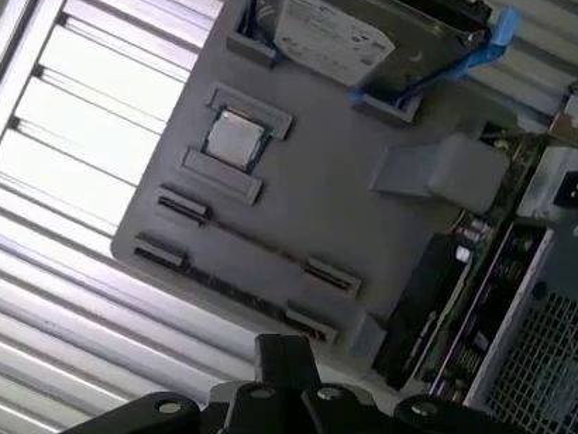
Sweeping your eyes across this photo in one direction, from which side, left or right, should you start so that the hard drive is seen before the chip near (236, 135)?
[A] left [B] right
Answer: B
If the image were mirrored left to right before planning, on which side, right or left, would the thin dark board near (433, 309) appear?
[A] right [B] left
Answer: B
If this photo were printed on thin paper and viewed from the front, which side would the thin dark board near (433, 309) be on, left or right?
[A] right [B] left
Answer: A
If a caption for this image read 'the hard drive is on the right, the chip near (236, 135) is on the left', would the caption contain an error?
[A] no [B] yes
Answer: A
